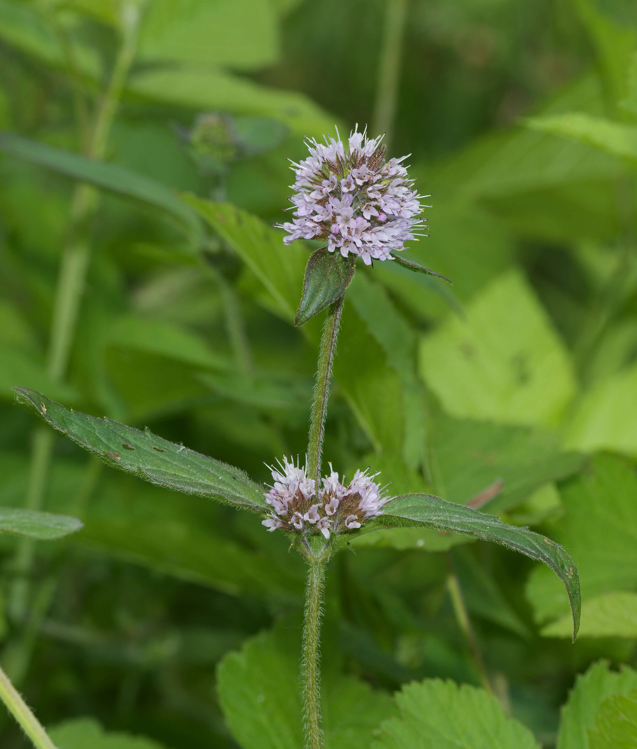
How long does the lance-shaped leaf @ (151, 455) measure from end to end?
Answer: 3.8 cm
how wide is the spherical flower cluster @ (353, 199), more than 5.1 cm? True or false?
Answer: false
How far does the lance-shaped leaf @ (151, 455) lie from the point of view of this shot?
Answer: 17.4 cm
Tell me the distance from the camera to the hairy stem @ (322, 389).
Answer: 17.4 cm
